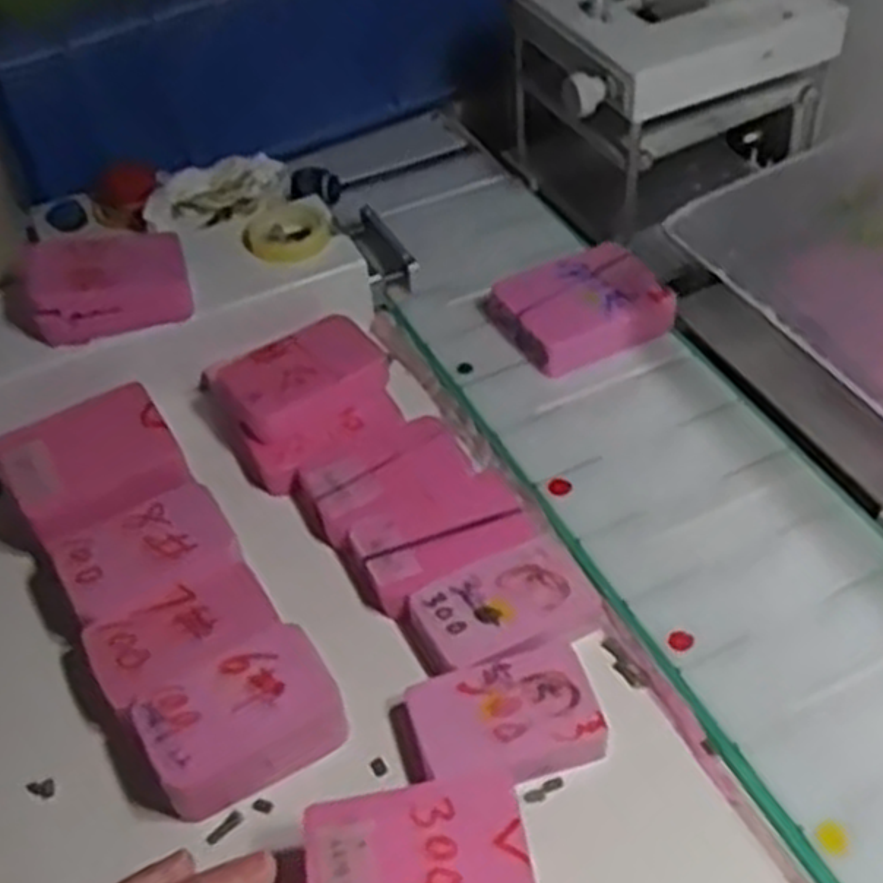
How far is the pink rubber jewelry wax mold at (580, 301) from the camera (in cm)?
55.2
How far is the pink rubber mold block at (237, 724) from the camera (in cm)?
40.7
